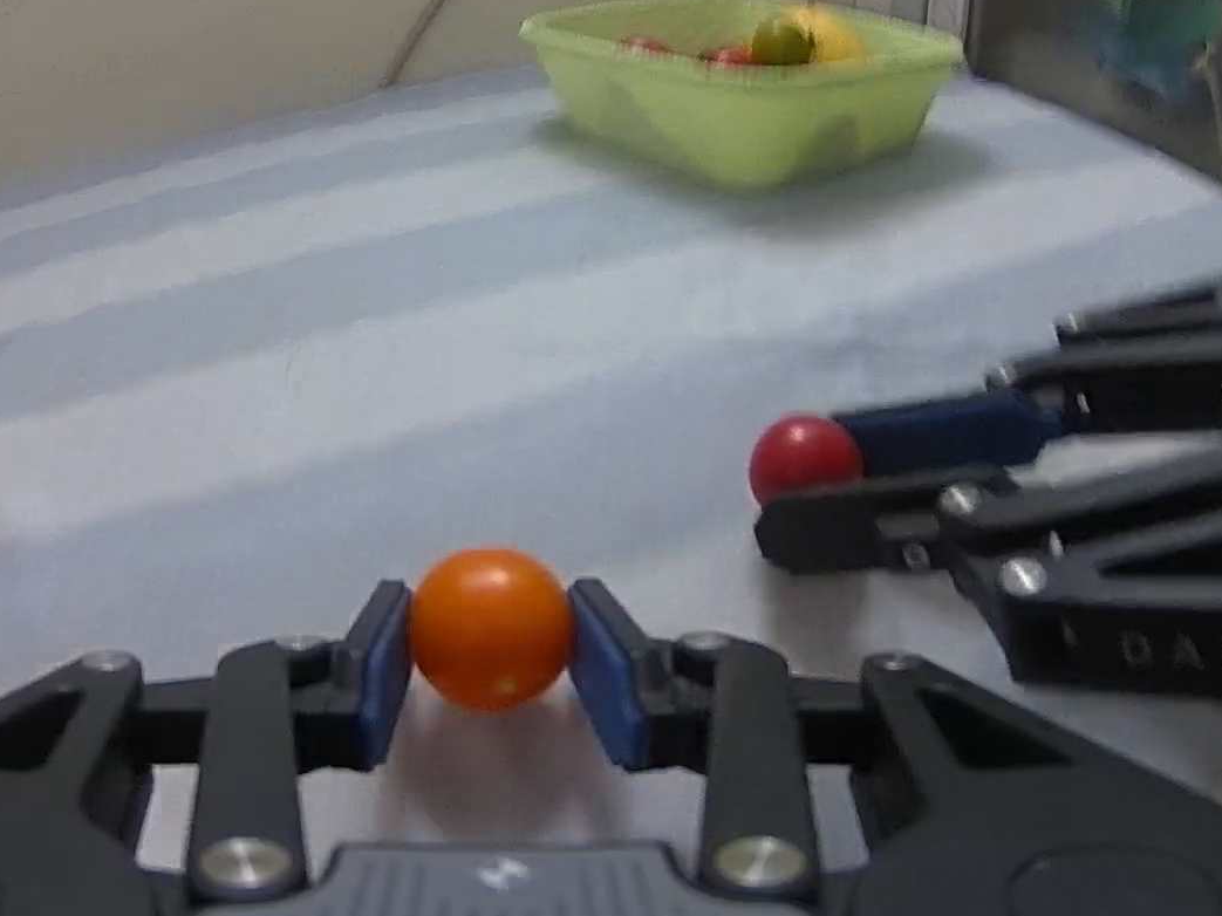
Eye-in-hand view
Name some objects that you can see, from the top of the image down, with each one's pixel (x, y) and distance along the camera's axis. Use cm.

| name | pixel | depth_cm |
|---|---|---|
| yellow fruit | [833, 40] | 34.9 |
| green fruit | [776, 41] | 33.4 |

